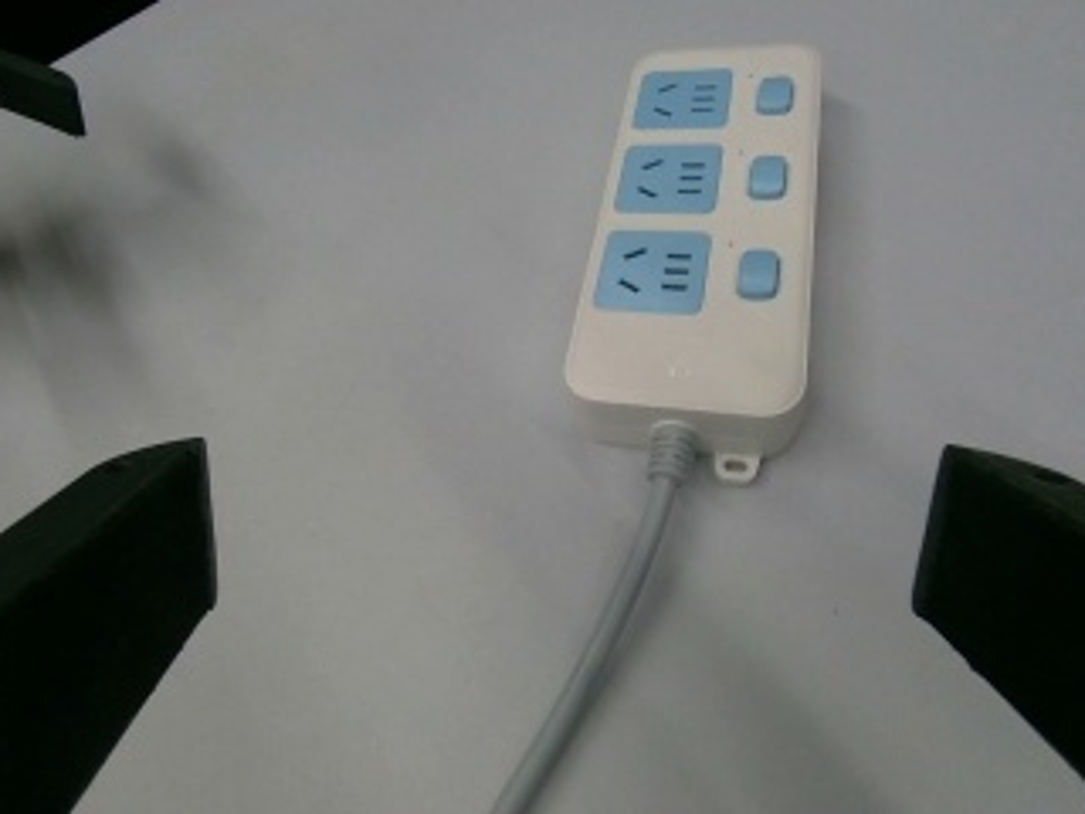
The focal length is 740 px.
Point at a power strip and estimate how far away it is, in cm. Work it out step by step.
Pixel: (689, 327)
Edge pixels: (592, 253), (812, 269)
Span in pixels = sqrt((812 - 592)^2 + (269 - 253)^2) = 221 px
Physical span ≈ 6.9 cm
Depth = focal length * physical span / span in pixels = 740 * 6.9 / 221 = 23.1 cm
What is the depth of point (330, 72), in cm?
39.7
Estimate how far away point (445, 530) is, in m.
0.242
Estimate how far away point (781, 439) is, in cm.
21.6
